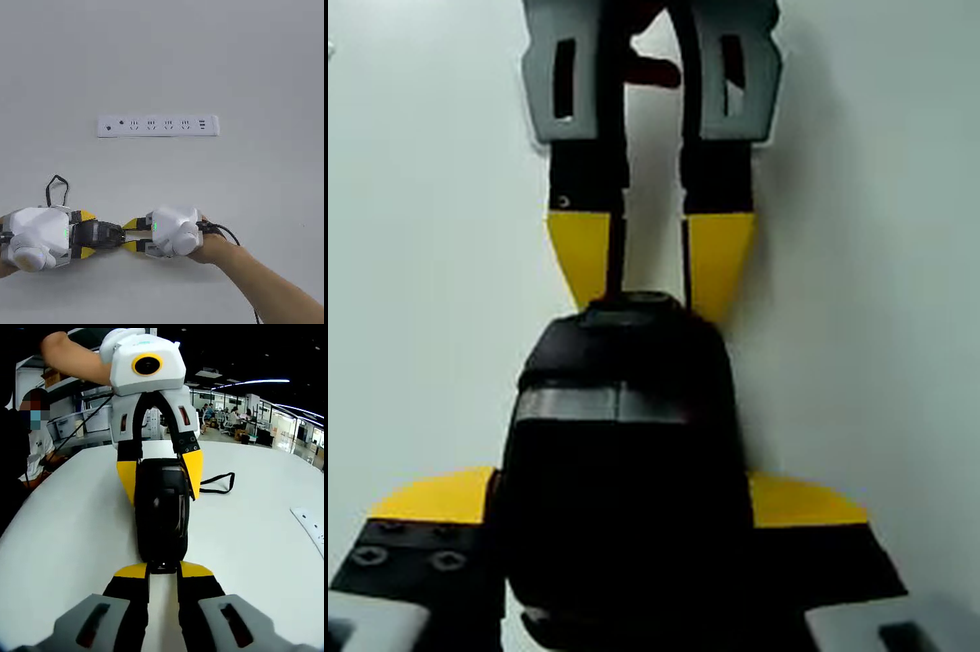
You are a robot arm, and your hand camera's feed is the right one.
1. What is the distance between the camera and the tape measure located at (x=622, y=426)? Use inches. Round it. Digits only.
3
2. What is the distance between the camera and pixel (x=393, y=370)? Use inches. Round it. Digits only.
7
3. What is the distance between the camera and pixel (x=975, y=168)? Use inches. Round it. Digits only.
9
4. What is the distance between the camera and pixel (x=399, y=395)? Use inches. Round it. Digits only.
7
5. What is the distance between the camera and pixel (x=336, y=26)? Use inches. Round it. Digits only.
13
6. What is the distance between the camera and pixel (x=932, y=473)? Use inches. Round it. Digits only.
6
